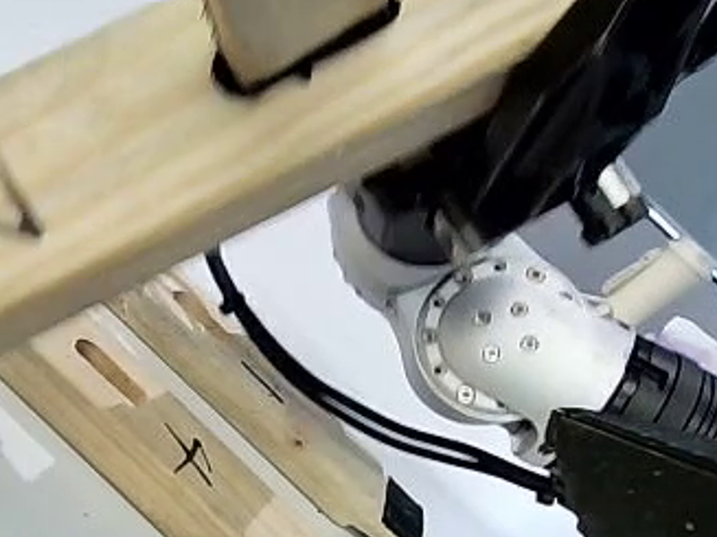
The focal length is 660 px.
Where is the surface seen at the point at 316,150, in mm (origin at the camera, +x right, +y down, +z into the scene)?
(-8, -20, 121)

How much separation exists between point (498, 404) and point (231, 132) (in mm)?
157

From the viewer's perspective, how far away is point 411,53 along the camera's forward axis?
12.3cm

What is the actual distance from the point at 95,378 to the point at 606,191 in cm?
14.9

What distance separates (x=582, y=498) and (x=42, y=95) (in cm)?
10.7

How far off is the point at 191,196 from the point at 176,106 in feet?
0.05

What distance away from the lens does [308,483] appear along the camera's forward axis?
262 millimetres

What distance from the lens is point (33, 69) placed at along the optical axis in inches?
4.63

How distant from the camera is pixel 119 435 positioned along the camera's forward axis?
0.626 feet

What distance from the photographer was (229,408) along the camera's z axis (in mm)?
263

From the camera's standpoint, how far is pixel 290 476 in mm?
263

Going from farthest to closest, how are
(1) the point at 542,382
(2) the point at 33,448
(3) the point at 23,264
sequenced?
(1) the point at 542,382 → (2) the point at 33,448 → (3) the point at 23,264

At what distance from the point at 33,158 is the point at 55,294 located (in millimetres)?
24

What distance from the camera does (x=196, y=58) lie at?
0.390 feet

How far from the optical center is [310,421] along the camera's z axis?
0.913 feet

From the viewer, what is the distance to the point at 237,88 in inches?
4.68

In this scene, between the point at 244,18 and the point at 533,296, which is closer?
the point at 244,18

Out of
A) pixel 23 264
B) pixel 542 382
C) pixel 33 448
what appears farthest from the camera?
pixel 542 382

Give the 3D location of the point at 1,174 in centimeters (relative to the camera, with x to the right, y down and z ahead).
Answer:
(-6.2, -1.7, 11.0)

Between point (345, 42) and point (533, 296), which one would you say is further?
point (533, 296)

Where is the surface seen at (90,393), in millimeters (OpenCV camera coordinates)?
(-82, 38, 192)

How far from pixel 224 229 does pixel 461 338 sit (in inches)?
5.25

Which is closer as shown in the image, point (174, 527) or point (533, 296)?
point (174, 527)
